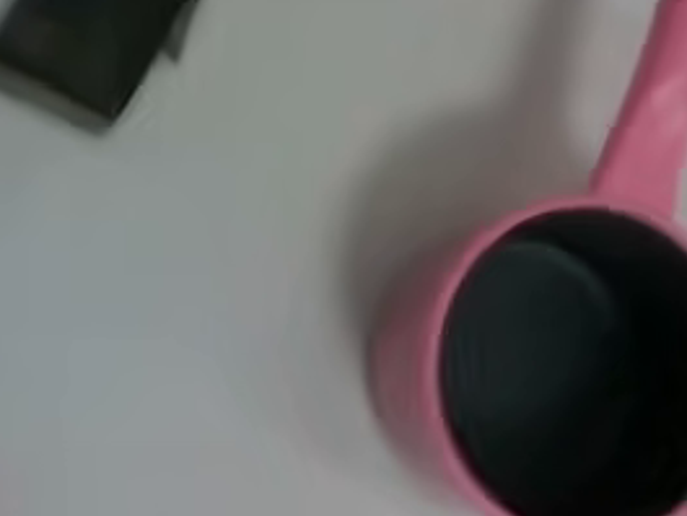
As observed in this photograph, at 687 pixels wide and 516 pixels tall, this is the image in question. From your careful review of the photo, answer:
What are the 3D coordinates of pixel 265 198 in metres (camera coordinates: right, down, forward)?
(-0.018, -0.014, 0.367)

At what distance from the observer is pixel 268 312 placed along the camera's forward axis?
0.366 metres

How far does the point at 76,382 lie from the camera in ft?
1.159

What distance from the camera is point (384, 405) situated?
1.204ft

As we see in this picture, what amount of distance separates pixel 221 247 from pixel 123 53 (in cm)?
5.7

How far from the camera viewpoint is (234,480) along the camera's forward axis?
364mm

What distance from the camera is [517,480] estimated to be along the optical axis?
369 millimetres

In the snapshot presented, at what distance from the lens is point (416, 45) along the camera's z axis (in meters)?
0.377

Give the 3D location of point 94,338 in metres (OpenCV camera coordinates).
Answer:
(-0.057, 0.018, 0.355)

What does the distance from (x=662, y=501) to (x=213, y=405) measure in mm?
101

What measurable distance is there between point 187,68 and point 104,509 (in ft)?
0.336

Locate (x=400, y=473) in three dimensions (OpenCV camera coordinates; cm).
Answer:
(1.3, 5.0, 37.5)

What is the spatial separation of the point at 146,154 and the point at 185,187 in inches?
0.47

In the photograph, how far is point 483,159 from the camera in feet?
1.253

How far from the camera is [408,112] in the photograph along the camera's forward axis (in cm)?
37.7

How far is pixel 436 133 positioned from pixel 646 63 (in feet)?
0.176

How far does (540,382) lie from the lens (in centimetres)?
37.5

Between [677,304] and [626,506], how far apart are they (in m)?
0.046
